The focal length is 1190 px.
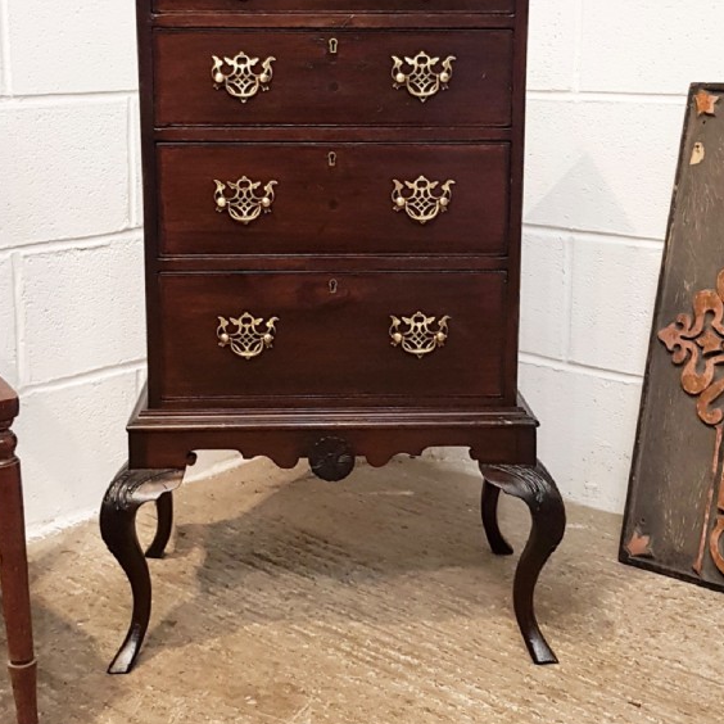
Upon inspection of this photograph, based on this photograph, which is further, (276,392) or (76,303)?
(76,303)

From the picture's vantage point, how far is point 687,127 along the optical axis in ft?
7.31

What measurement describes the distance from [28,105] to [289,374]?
2.56 ft

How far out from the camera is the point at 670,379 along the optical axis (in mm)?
2269

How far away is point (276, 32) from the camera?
1.71 metres

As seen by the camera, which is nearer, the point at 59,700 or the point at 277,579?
the point at 59,700

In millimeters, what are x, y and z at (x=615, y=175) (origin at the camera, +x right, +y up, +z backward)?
(503, 372, -2360)

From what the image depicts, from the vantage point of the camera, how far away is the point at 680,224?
225cm

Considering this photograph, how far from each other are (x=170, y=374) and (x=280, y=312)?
0.65 feet

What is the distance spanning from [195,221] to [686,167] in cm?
98

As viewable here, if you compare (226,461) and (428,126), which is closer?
(428,126)

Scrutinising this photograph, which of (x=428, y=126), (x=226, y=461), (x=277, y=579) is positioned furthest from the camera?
(x=226, y=461)

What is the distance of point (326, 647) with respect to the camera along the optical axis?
77.1 inches

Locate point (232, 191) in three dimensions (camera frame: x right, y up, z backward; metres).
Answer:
(-0.19, 0.26, -1.77)

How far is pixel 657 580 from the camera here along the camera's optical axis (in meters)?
2.21

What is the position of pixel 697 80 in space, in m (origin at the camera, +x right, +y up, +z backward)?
(0.63, 0.53, -2.22)

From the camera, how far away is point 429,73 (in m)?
1.73

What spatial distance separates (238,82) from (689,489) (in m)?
1.12

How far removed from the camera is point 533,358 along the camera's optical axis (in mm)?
2564

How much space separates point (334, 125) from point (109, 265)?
0.80m

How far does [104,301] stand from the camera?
240 centimetres

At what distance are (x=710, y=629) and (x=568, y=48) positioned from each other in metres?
1.12

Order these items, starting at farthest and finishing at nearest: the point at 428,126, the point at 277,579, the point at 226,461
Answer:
the point at 226,461, the point at 277,579, the point at 428,126
